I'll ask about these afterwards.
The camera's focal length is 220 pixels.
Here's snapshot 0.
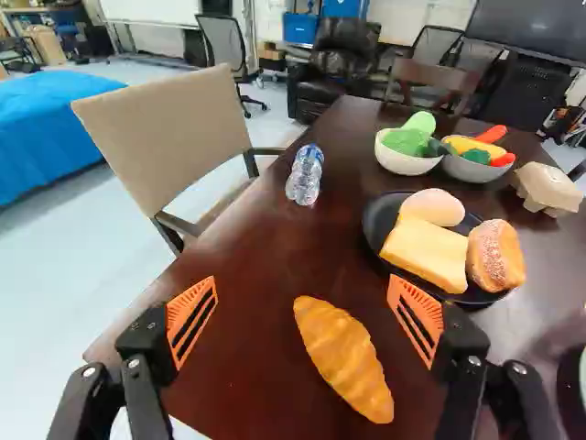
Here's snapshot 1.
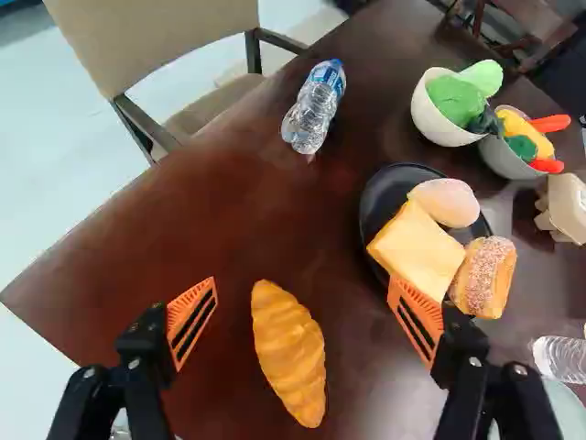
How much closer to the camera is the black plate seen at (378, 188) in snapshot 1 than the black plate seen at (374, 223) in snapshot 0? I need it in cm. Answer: 5.7 cm.
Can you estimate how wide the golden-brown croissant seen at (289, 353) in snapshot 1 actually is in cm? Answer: 6.5 cm.
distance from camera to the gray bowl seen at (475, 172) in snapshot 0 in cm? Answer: 49.7 cm.
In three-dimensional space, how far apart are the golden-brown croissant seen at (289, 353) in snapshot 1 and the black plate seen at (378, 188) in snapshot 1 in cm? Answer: 26.2 cm.
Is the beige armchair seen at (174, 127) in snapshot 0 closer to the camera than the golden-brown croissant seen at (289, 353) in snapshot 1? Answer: No.
